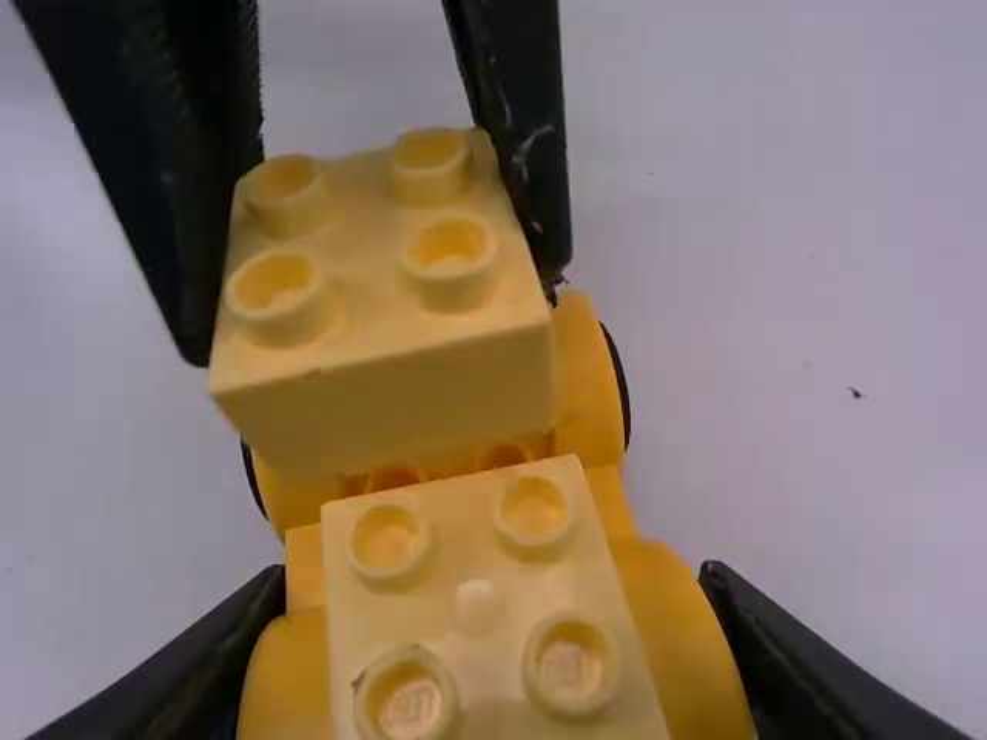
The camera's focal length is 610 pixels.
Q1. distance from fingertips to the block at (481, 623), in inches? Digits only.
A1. 1.3

